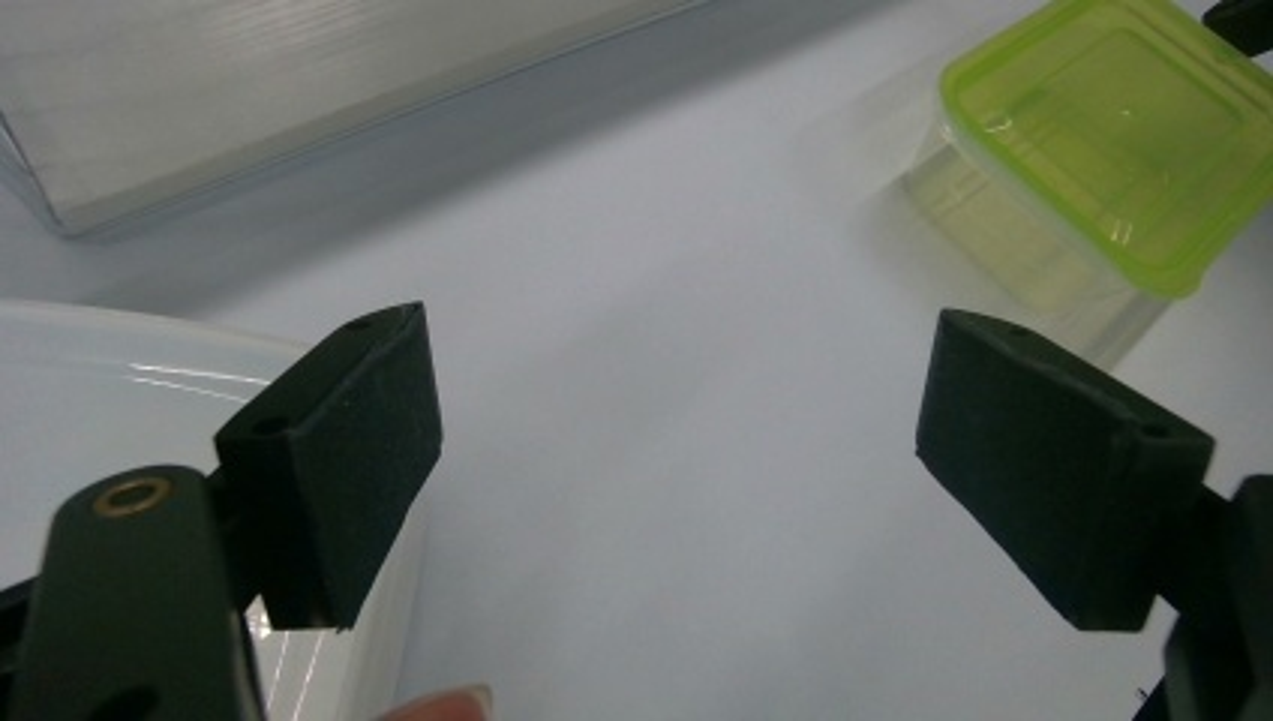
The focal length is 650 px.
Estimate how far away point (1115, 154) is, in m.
0.240
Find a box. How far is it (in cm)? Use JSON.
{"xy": [1118, 136], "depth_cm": 24.4}
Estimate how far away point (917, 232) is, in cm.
26.7
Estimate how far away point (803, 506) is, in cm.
20.7
